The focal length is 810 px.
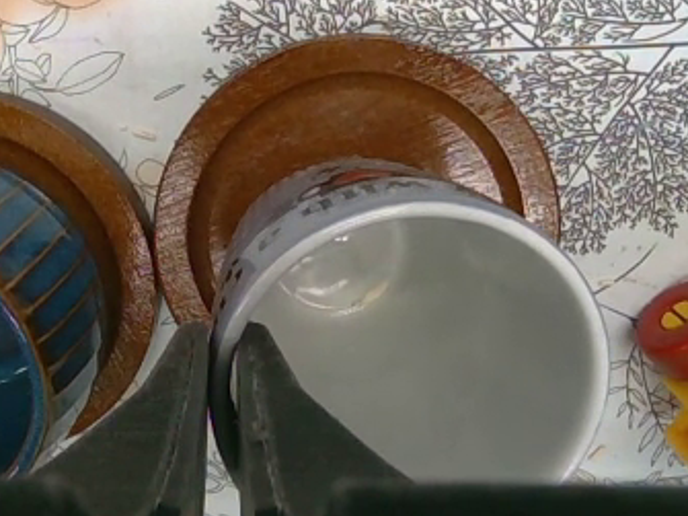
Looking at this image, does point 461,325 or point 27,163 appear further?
point 27,163

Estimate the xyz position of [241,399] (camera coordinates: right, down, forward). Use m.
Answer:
(-0.014, 0.019, 0.107)

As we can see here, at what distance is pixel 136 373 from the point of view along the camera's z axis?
23.1cm

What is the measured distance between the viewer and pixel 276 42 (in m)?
0.21

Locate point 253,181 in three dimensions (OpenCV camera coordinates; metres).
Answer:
(-0.025, -0.021, 0.216)

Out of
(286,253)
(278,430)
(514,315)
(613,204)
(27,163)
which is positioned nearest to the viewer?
(278,430)

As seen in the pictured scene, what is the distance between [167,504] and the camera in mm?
69

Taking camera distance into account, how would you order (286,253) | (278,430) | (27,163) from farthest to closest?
(27,163), (286,253), (278,430)

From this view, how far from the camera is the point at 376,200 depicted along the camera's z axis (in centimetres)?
12.9

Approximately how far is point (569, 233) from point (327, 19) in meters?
0.09

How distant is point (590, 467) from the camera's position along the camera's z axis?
0.26 meters

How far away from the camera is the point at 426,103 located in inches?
8.42

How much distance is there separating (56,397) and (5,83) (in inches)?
3.73

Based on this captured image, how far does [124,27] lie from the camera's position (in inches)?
8.25

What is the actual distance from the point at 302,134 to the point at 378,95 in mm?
22

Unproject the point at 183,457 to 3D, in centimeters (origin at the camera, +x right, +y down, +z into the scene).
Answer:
(-1.7, 2.2, 8.6)

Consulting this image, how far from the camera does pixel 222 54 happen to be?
0.21m

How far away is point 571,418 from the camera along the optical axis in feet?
0.48

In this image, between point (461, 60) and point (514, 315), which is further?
point (461, 60)

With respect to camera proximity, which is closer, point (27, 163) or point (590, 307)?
point (590, 307)

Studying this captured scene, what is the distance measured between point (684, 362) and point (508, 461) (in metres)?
0.09

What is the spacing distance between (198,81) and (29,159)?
0.05 meters

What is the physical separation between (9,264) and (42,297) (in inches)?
0.41
